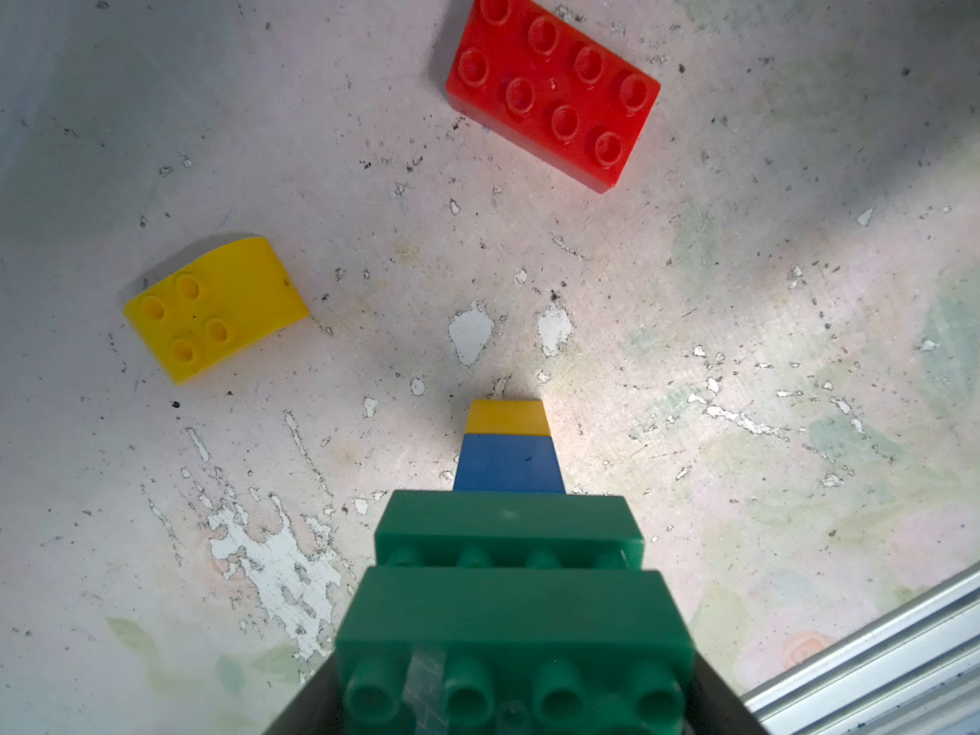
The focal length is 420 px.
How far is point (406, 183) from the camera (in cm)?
16.0
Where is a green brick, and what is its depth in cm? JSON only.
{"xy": [490, 617], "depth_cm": 6.5}
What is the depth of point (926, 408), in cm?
19.1
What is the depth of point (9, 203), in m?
0.161
